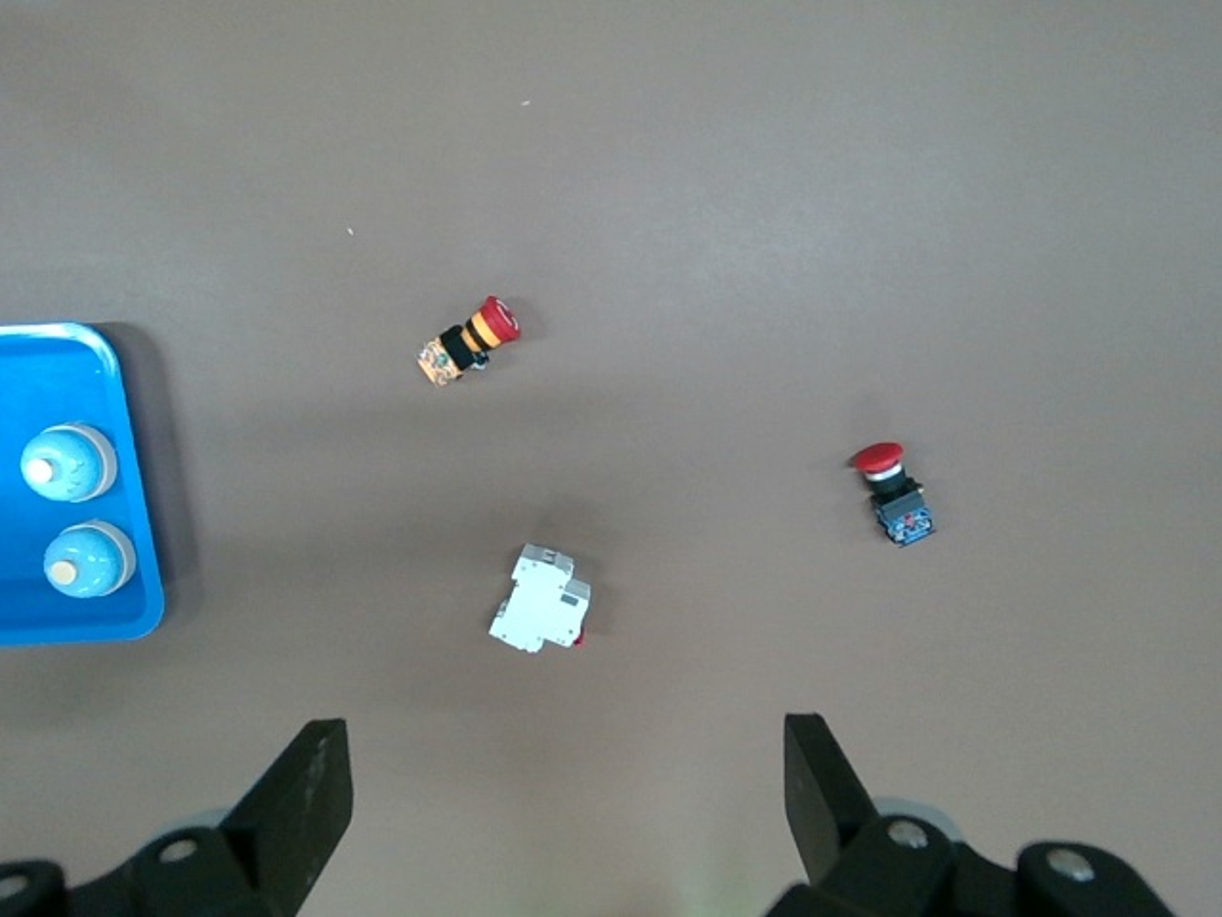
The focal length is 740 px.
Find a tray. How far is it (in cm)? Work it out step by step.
Position in the image: (62, 377)
Edge pixels: (83, 325), (83, 640)
Apparent span = 640 - 325 = 315 px
Physical span ≈ 26.5 cm
Depth = focal length * physical span / apparent span = 740 * 26.5 / 315 = 62.3 cm
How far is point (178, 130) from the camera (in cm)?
56.3
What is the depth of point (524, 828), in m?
0.680
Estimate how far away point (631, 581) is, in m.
0.627
